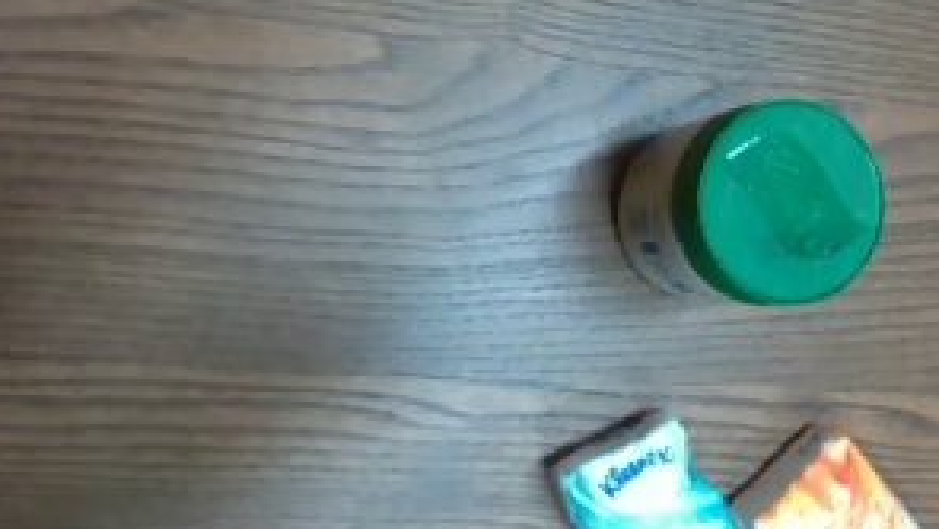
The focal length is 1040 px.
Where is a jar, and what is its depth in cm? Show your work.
Position in the image: (755, 189)
Edges: (751, 106), (751, 304)
Size in the image = 304 − 106 = 198 px
True size ≈ 6.1 cm
Distance from the camera = focal length × true size ÷ size in the image = 1040 × 6.1 ÷ 198 = 32.0 cm
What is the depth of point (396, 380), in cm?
37.6
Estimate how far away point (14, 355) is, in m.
0.342
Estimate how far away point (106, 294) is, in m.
0.350
